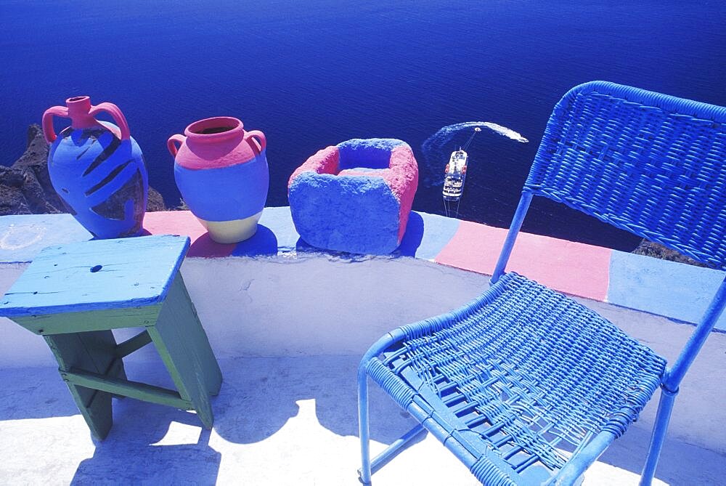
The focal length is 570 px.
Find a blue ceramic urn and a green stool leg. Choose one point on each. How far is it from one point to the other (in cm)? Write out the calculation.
Blue ceramic urn: pixel (98, 168), depth ≈ 144.3 cm
Green stool leg: pixel (186, 351), depth ≈ 134.6 cm
Offset across the image ≈ 51.4 cm
Depth offset = 144.3 - 134.6 = 9.7 cm
Straight-line distance = √(offset across the image² + depth offset²) = √(51.4² + 9.7²) = 52.3 cm
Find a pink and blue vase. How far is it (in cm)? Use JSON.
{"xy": [223, 176], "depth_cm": 141.7}
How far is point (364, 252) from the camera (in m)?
1.467
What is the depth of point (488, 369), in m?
1.057
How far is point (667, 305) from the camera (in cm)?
126.2
